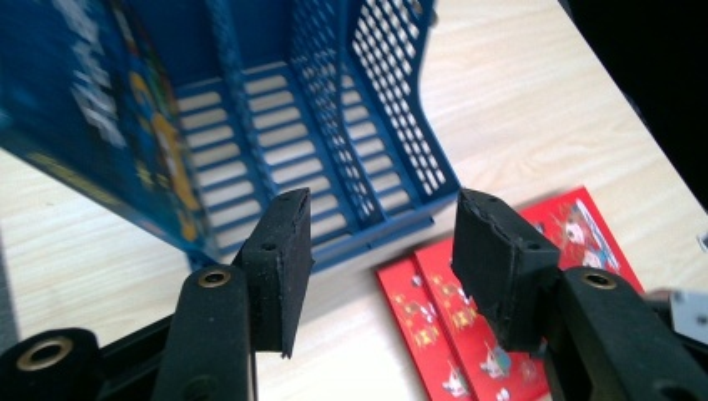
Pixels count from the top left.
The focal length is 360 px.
The real-world distance between the surface at x=434, y=27 and the surface at x=299, y=167 is approximately 0.297m.
Of the pair the surface at x=231, y=174 and the surface at x=575, y=306, the one farther out is the surface at x=231, y=174.
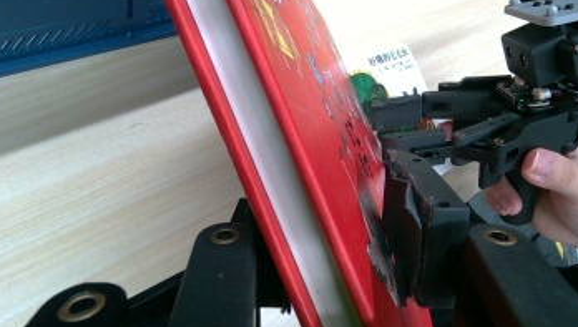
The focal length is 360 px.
The real-world distance between the surface at x=499, y=25 and the surface at x=145, y=183 is approximately 0.427m.
Of the pair the surface at x=366, y=47 and the surface at x=524, y=168, the one farther out is the surface at x=366, y=47.
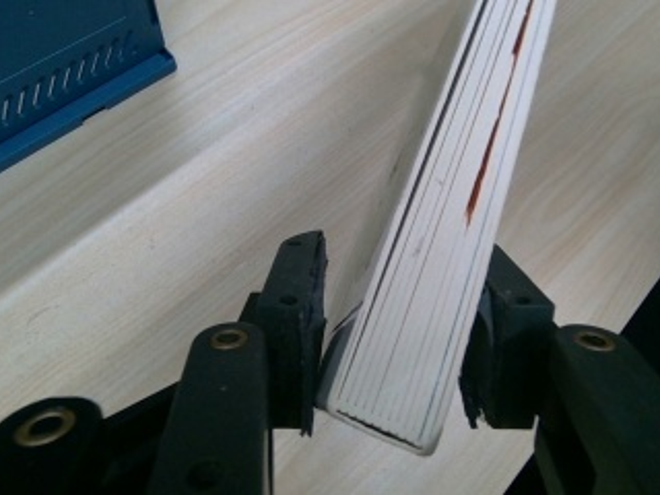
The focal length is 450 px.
The real-world distance between the surface at x=541, y=310 and the surface at x=644, y=254 is approximately 0.198m.
Of the pair the surface at x=541, y=310 and the surface at x=562, y=54, the one farther out is the surface at x=562, y=54.
